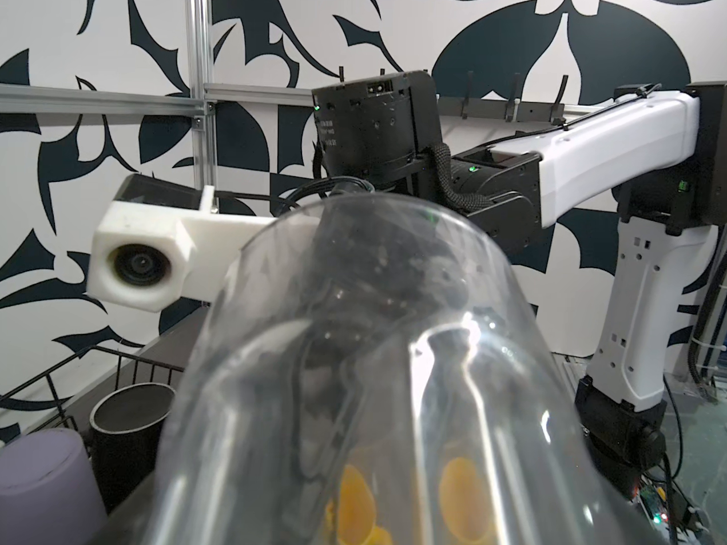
Tell me the distance between the spot at pixel (46, 251) and the spot at pixel (94, 428). In cm, please. Answer in JSON.
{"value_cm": 33.0}
Work out how far the spot at pixel (433, 64) is from the spot at pixel (558, 72). In cm, please. Answer in JSON.
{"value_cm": 22.6}
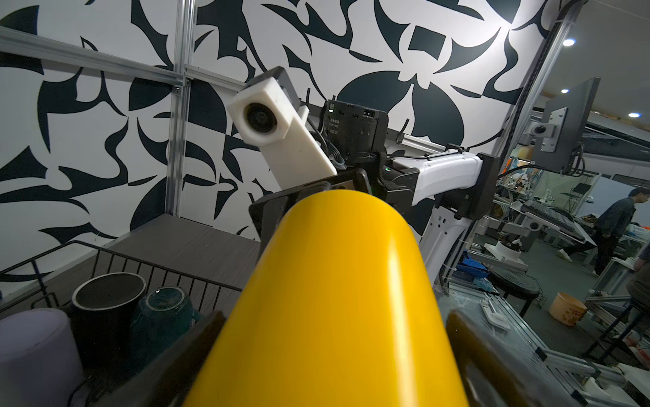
Tell me the distance between the spot at pixel (441, 16) and the spot at pixel (410, 143). In cm, please. Answer in JSON.
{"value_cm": 35.4}
Work out how far the spot at pixel (151, 336) is from the spot at pixel (311, 151). In cm, please. Answer in JSON.
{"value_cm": 34.5}
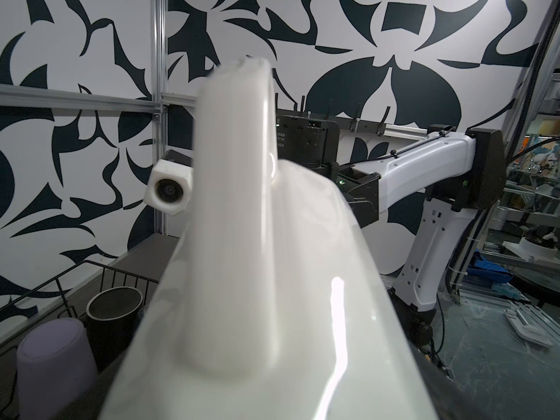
Tell me the distance between the spot at pixel (84, 123) and the spot at pixel (61, 368). In cm, please. Answer in JSON.
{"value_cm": 51.9}
Work out how far the spot at pixel (434, 175) is from the spot at pixel (409, 318). In cm, please. Answer in JSON.
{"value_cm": 26.1}
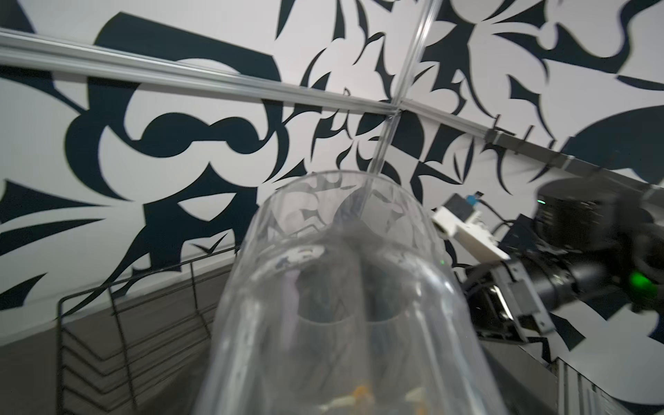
Tell me the distance between the spot at pixel (205, 186) and the spot at pixel (268, 66). In cm, please. Answer in JSON.
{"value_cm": 27.4}
Work out how far the spot at pixel (580, 112) is from the spot at pixel (126, 150). In cm, please. Answer in JSON.
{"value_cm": 96.1}
